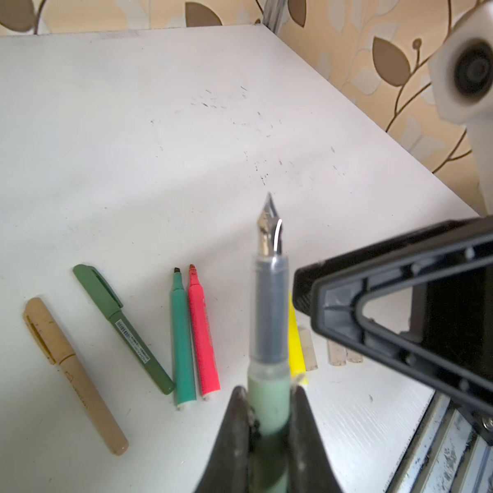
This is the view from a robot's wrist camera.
1. What's the straight-line gap from fingertip to the tan pen located at (75, 375)? No need to be exact.
approx 20cm
2. How far from the tips of my gripper is the dark green pen located at (123, 329)? No need to be exact.
approx 19cm
